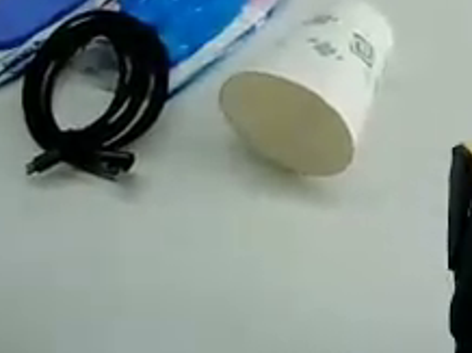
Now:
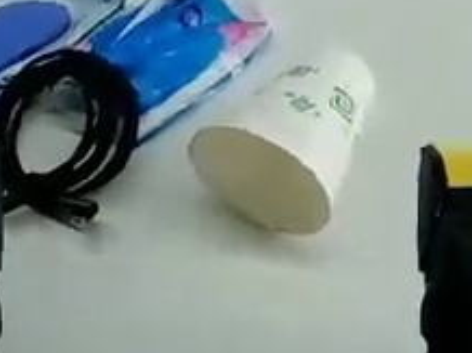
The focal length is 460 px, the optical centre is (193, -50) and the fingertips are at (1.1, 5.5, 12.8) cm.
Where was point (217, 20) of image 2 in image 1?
out of view
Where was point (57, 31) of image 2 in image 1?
out of view
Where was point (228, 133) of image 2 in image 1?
[257, 78]
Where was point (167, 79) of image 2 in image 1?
[194, 33]
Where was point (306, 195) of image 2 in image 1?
[331, 139]
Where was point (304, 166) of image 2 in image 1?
[329, 108]
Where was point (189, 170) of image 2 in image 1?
[219, 117]
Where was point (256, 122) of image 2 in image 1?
[282, 67]
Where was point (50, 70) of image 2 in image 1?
[82, 31]
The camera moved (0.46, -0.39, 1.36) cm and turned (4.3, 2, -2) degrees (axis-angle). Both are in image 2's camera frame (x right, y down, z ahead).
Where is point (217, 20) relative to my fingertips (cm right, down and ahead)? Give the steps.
Match in image 1: out of view, so can't triangulate
Depth ≈ 34.2 cm
Right of the camera = (x - centre x) * depth / focal length = (217 - 193) * 34.2 / 460 = 1.8 cm
Down from the camera = (y - centre y) * depth / focal length = (20 - (-50)) * 34.2 / 460 = 5.2 cm
Offset = (right, down, depth) - fingertips = (1.8, 5.2, 34.2) - (1.1, 5.5, 12.8) = (0.7, -0.3, 21.4) cm
Would closing now pinch that exact spot? no
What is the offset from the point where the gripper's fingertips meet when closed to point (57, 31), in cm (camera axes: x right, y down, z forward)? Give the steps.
Match in image 1: out of view, so can't triangulate
Depth ≈ 36.4 cm
Right of the camera ≈ -11.3 cm
Down from the camera ≈ 6.7 cm
Offset = (right, down, depth) - fingertips = (-11.3, 6.7, 36.4) - (1.1, 5.5, 12.8) = (-12.4, 1.2, 23.6) cm
Would closing now pinch that exact spot? no
